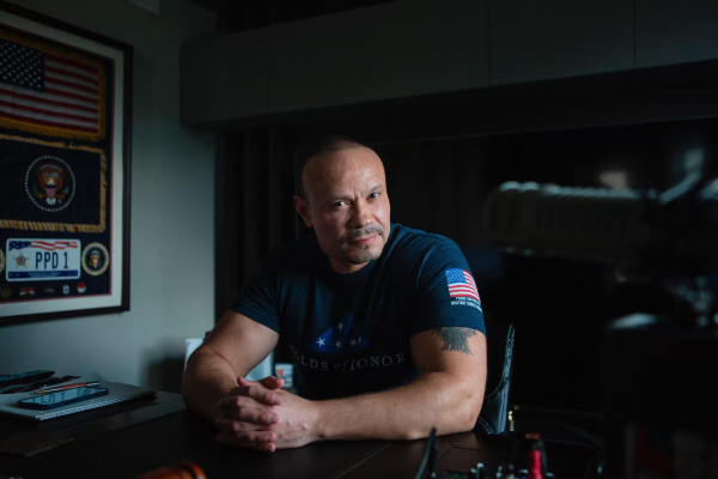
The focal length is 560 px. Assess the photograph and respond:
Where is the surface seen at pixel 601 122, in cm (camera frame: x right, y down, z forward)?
(108, -52, 248)

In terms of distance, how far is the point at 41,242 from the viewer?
2.49m

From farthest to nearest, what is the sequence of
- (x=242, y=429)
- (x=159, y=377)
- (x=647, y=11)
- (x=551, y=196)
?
(x=159, y=377)
(x=647, y=11)
(x=242, y=429)
(x=551, y=196)

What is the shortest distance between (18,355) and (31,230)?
1.77ft

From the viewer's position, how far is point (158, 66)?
309cm

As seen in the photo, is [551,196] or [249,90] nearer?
[551,196]

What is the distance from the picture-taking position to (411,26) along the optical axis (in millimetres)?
2586

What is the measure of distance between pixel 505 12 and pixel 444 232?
40.8 inches

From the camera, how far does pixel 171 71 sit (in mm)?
3182

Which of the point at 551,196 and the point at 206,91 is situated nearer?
the point at 551,196

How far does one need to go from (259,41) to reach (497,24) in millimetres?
1295

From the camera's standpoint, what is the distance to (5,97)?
7.75ft

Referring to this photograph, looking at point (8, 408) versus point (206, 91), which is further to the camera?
point (206, 91)

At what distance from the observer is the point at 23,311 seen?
2420 mm

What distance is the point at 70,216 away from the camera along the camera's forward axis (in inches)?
102

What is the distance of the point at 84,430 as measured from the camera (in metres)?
1.06

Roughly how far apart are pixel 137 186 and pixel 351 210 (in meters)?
1.86

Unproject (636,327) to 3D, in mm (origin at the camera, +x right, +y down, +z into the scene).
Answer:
(264, 84, 533)

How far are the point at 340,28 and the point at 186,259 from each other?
61.3 inches

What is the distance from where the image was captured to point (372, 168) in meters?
1.53

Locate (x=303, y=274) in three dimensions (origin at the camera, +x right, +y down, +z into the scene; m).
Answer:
(-0.16, 0.10, 1.56)

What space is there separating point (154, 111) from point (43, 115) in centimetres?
65

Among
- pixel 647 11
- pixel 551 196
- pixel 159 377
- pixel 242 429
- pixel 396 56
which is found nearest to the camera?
pixel 551 196
